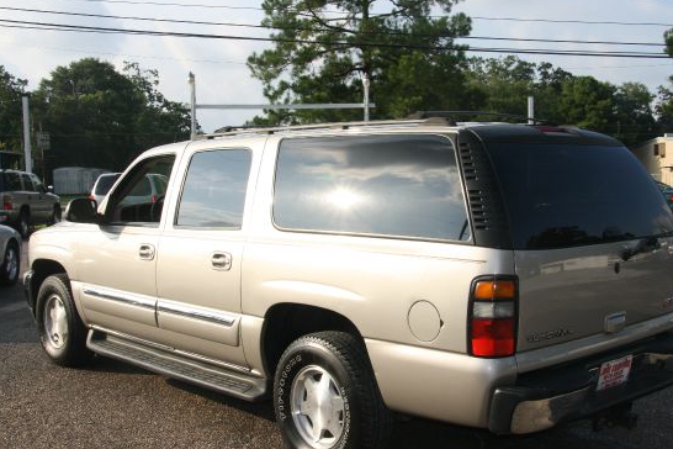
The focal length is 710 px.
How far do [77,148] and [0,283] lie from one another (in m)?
72.1

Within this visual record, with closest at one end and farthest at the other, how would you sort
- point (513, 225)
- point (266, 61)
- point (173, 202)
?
point (513, 225)
point (173, 202)
point (266, 61)

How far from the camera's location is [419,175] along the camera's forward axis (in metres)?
3.53

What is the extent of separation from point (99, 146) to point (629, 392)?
8141 cm

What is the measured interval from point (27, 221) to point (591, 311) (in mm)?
18635

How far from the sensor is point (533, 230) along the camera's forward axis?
3.28m

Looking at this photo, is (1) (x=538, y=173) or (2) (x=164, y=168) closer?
(1) (x=538, y=173)

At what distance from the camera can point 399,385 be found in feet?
11.1

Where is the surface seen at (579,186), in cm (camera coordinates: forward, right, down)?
(367, 126, -20)

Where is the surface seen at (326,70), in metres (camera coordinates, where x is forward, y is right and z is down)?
(37.59, -0.55, -8.08)

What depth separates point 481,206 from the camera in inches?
128

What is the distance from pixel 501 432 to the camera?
10.3 ft

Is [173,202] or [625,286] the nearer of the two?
[625,286]

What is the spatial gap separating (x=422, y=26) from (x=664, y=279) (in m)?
32.9

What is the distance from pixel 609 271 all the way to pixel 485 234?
807 millimetres

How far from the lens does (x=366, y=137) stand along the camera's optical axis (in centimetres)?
385

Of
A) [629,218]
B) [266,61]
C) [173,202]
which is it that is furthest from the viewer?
[266,61]

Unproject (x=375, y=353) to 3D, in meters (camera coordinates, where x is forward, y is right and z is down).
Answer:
(3.49, 0.19, 0.63)

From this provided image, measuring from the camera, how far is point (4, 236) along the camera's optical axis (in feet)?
34.4

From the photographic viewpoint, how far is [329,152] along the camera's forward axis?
4012 millimetres

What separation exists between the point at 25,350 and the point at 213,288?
3.23m

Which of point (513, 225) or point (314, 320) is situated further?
point (314, 320)

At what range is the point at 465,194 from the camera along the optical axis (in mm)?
3313
